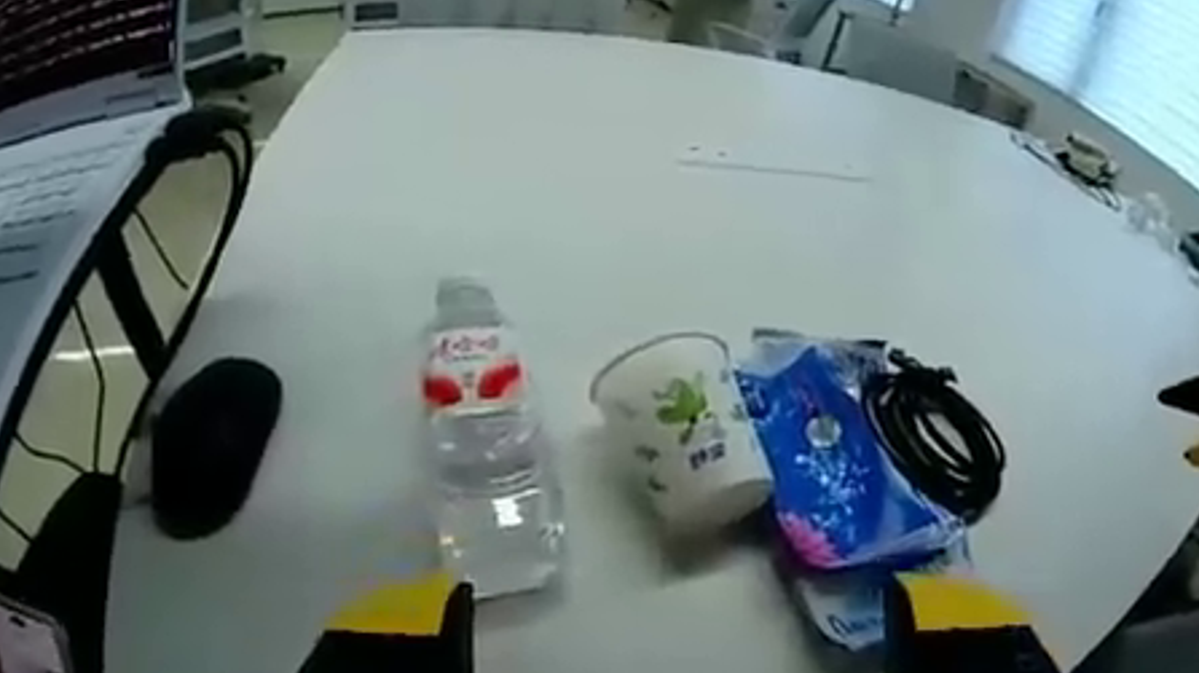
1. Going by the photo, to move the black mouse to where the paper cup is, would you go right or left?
right
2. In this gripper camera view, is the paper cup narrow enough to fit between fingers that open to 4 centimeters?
no
